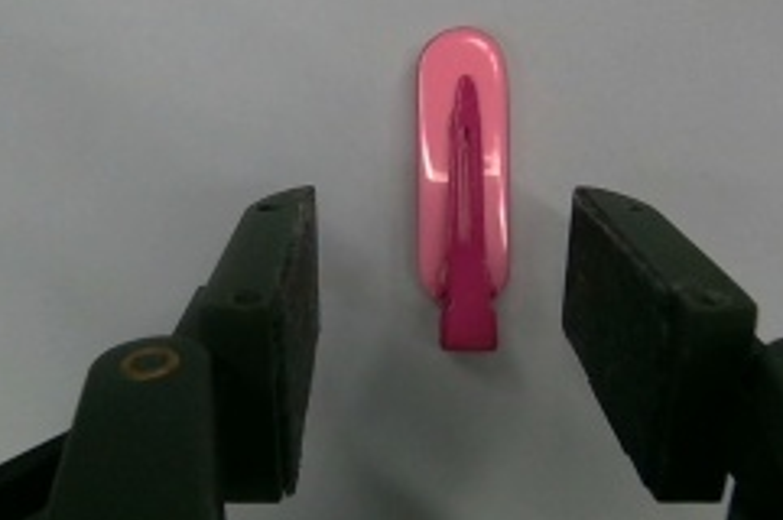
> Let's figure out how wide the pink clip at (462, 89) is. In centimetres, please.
1.3 centimetres
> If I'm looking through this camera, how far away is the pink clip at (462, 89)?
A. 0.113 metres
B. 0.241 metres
A. 0.113 metres
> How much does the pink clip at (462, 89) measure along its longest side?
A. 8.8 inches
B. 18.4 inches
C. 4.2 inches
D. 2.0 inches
D. 2.0 inches
